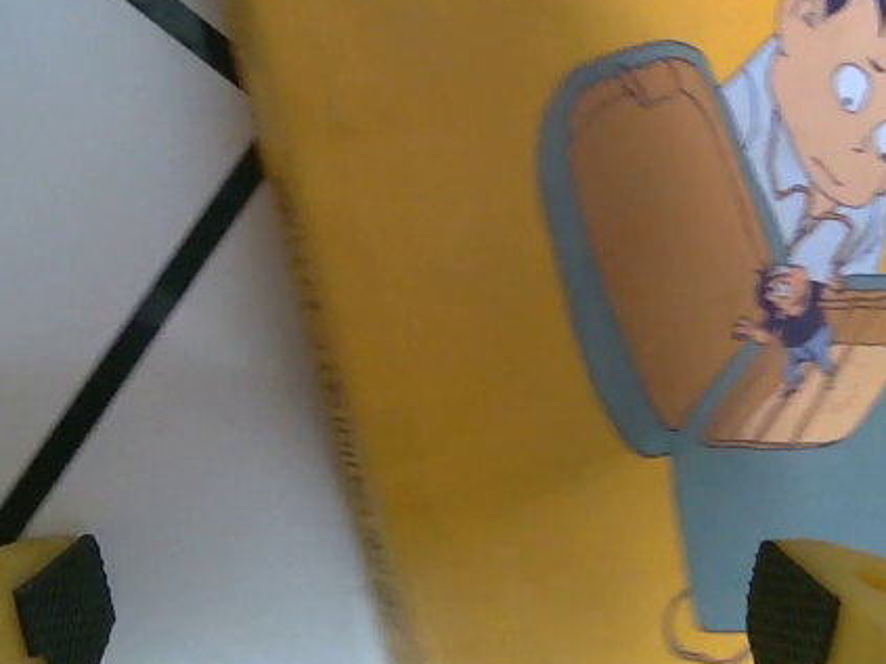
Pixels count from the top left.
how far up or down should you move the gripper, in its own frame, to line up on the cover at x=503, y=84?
1.9 inches up
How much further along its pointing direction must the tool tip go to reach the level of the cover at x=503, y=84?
1.2 inches
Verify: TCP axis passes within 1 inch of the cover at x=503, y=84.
no
